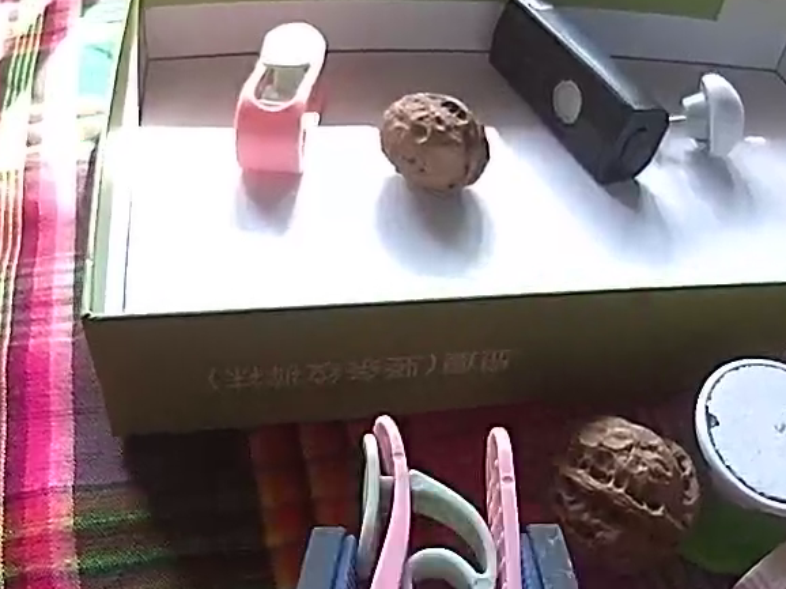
Q: If the robot was trying to centre the shallow green-sided cardboard box at (571, 340), did its aim overshoot to the left?
A: yes
Q: If a detector's box for the wrinkled brown walnut landed squarely on the white-lidded green jar, is the box displaced to the left or right of where it belongs?
A: right
Q: Moving the center of a region of interest from the wrinkled brown walnut over to the white-lidded green jar, is the horizontal move to the left or right?
A: right
Q: Going from the bottom of the image toward the top, which do you get to later: the white-lidded green jar or the wrinkled brown walnut?
A: the wrinkled brown walnut
Q: If the shallow green-sided cardboard box at (571, 340) swapped spots with whatever lies at the centre of the frame, would the centre item head right or left?
A: right
